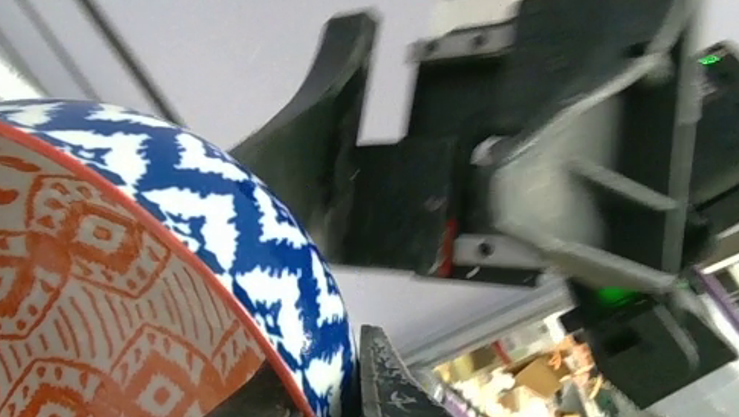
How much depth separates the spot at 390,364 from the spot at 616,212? 0.078 m
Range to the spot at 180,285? 0.157 m
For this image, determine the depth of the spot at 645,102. 0.196 m
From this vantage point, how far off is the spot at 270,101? 0.585 m
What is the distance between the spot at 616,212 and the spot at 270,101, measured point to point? 0.437 m
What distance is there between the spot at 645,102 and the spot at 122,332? 0.160 m
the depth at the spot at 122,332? 0.165 m
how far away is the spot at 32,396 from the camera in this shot 0.162 m
